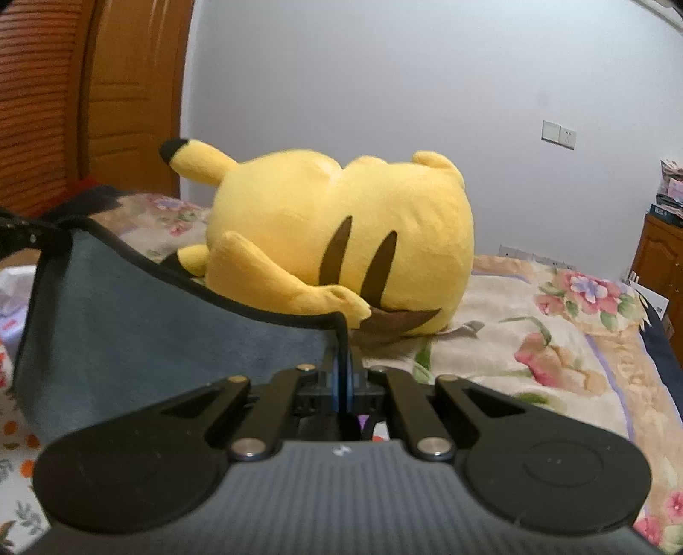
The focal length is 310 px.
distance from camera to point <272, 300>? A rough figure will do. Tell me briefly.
Looks like 344 mm.
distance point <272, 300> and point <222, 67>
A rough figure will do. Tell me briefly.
It comes to 1658 mm.
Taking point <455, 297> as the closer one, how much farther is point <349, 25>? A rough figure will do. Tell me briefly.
Point <349, 25> is farther by 740 mm.
